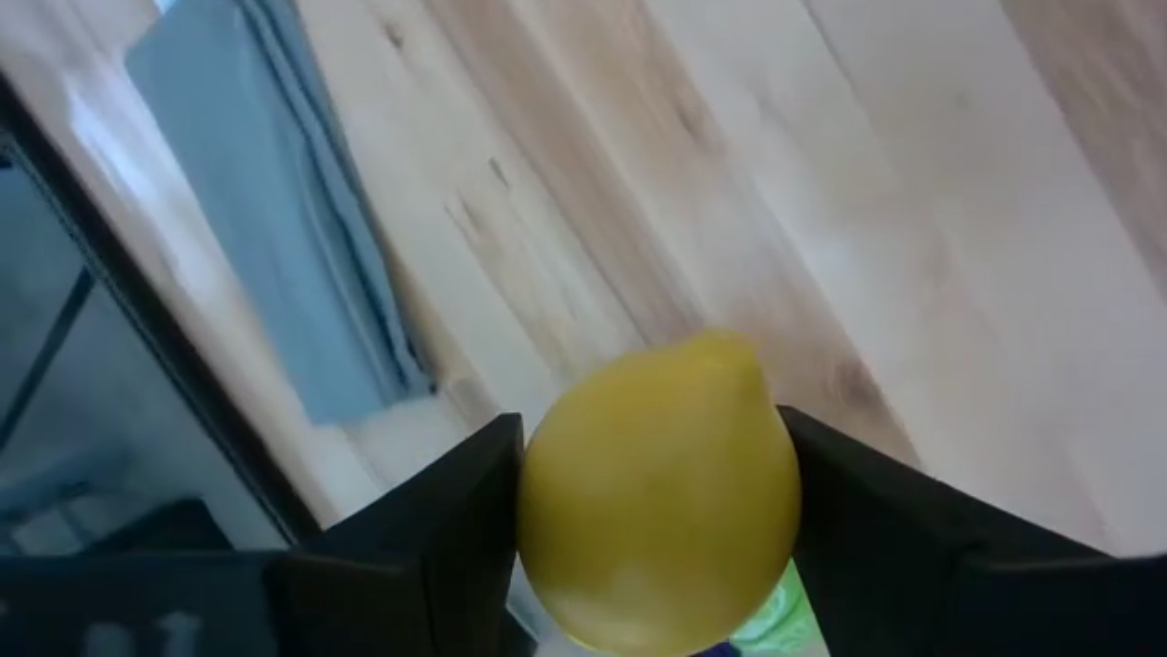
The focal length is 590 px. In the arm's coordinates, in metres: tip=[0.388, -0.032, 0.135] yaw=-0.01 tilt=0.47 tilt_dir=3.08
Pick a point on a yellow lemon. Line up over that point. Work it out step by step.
Yellow lemon: pixel (662, 493)
Where the gripper would land: (644, 437)
Gap right in the picture ≈ 0.013 m
Gap up in the picture ≈ 0.008 m, ignoring height (the point only appears below the landing spot because of the viewpoint)
Picture right, in the arm's axes = (cos(yaw), sin(yaw)) = (cos(-0.01), sin(-0.01)) = (1.000, -0.010)
Picture up, in the arm's axes = (-sin(yaw), cos(yaw)) = (0.010, 1.000)
Move = gap right · picture right + gap up · picture up = 0.013 · (1.000, -0.010) + 0.008 · (0.010, 1.000) = (0.013, 0.008) m
Target = tip + move = (0.388, -0.032) + (0.013, 0.008) = (0.401, -0.024) m
Distance to move = √(0.013² + 0.008²) = 0.015 m
Already lined up (within 0.02 m)? 0.015 < 0.02, so yes
